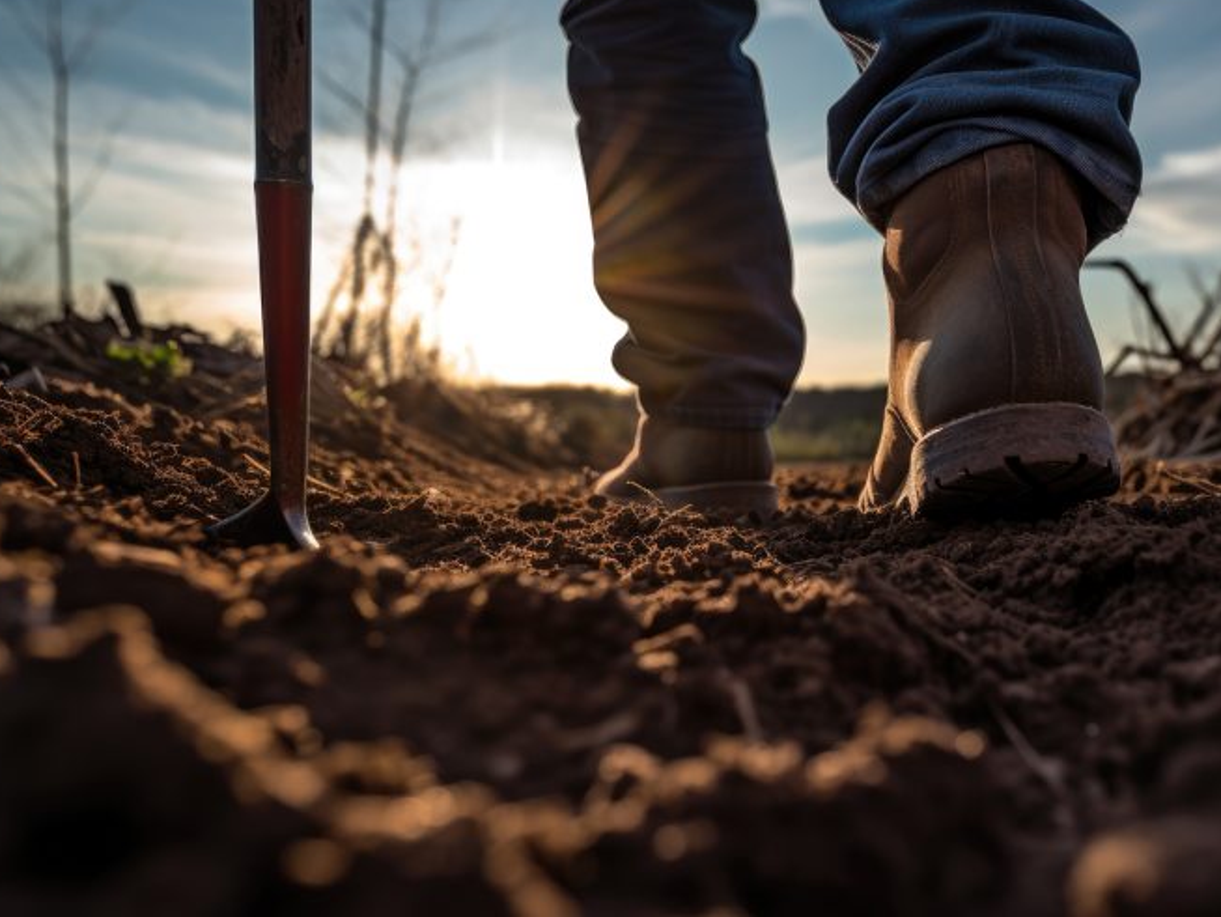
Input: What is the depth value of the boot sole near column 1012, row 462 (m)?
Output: 0.53 m.
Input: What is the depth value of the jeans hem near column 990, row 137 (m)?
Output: 0.56 m.
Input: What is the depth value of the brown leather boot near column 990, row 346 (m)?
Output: 0.55 m.
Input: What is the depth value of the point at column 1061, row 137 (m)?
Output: 0.57 m.
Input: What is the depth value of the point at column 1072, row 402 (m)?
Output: 0.56 m.
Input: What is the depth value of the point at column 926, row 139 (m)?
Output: 0.57 m.
